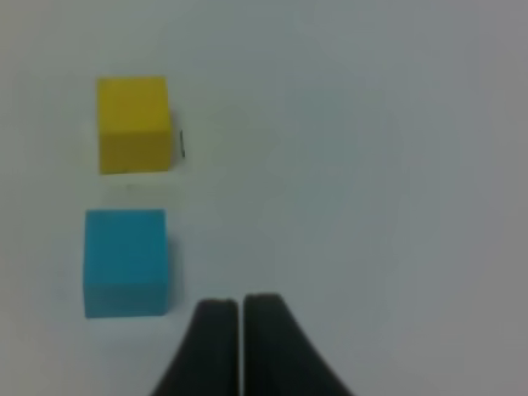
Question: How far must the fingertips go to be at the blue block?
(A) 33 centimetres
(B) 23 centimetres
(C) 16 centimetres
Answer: (B)

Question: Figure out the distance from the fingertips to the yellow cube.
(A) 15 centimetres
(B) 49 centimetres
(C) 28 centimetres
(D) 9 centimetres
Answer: (C)

